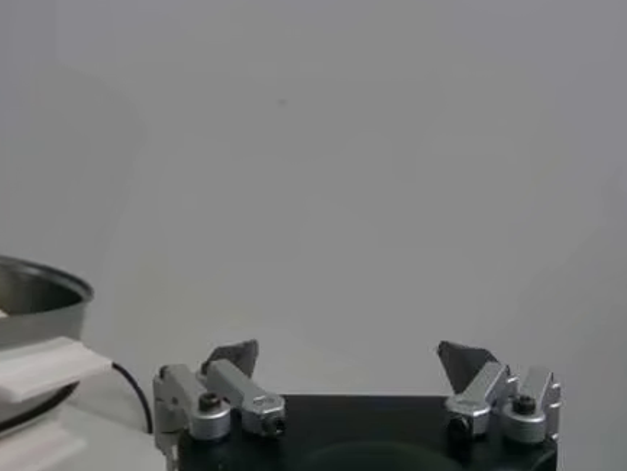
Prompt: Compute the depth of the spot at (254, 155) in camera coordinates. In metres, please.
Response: 0.622

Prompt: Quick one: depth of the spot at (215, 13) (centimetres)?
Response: 64.4

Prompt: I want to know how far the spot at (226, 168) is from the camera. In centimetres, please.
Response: 63.2

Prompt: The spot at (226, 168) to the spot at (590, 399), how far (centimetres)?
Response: 50.6

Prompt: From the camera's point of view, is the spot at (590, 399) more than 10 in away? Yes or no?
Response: yes

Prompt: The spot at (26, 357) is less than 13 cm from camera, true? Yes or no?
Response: no

